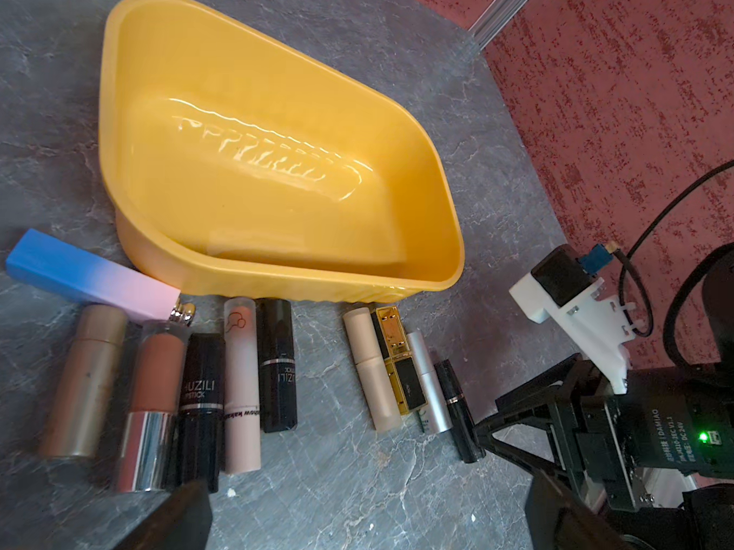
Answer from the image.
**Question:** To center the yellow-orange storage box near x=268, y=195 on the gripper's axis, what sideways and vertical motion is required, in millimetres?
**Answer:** 76 to the left, 24 up

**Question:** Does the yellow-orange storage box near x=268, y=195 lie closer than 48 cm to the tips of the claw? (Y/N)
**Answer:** Y

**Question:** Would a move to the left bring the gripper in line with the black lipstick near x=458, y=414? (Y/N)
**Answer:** N

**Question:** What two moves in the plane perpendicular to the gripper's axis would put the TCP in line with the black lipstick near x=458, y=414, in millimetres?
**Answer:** 74 to the right, 132 down

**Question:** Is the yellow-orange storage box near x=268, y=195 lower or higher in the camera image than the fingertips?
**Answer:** higher

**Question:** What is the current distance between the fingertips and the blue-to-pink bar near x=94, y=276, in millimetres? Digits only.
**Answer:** 169

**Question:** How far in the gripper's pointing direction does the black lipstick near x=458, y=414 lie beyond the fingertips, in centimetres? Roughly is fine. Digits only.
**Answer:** 16

